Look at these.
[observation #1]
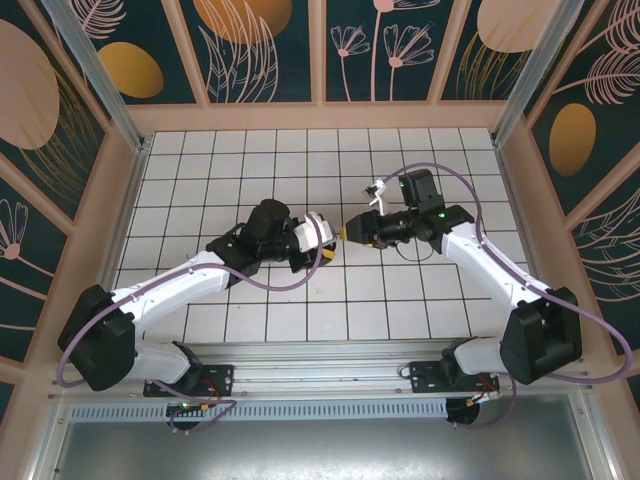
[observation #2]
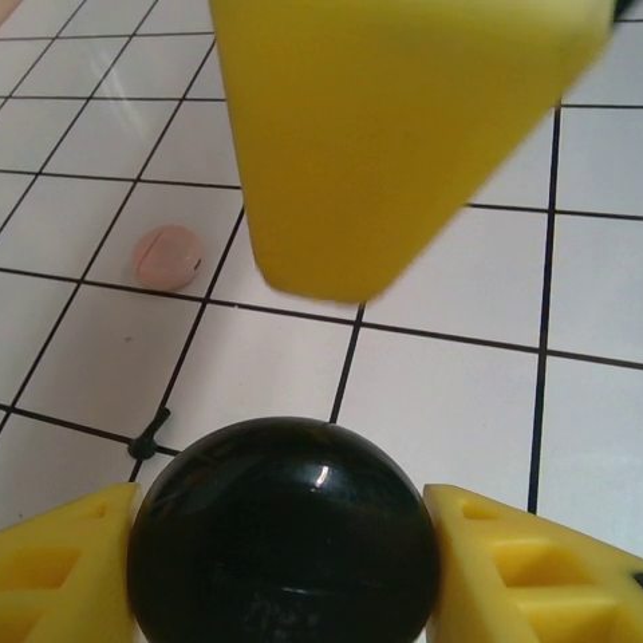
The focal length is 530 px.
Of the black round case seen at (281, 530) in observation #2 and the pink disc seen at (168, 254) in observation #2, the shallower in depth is the black round case.
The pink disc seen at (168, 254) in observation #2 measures 4.9 centimetres across.
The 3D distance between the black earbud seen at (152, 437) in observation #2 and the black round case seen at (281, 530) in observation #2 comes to 23.8 centimetres.
